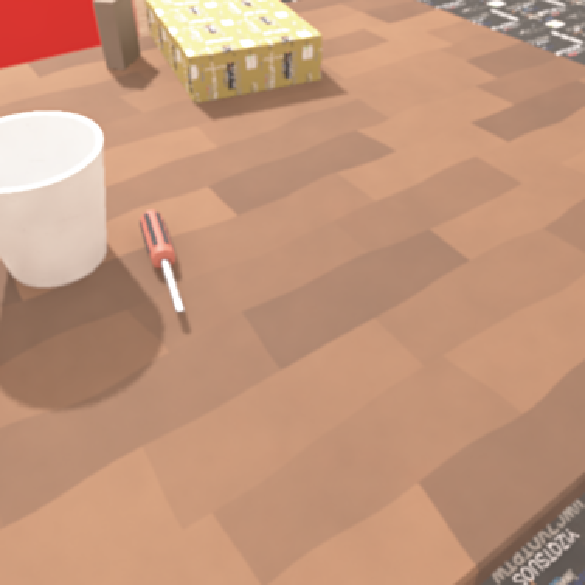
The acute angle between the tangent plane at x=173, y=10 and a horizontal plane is 0°.
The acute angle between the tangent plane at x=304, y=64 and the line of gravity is 0°.
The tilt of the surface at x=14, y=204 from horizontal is 81°.
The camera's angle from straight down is 46°.
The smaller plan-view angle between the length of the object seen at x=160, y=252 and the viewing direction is 20°.
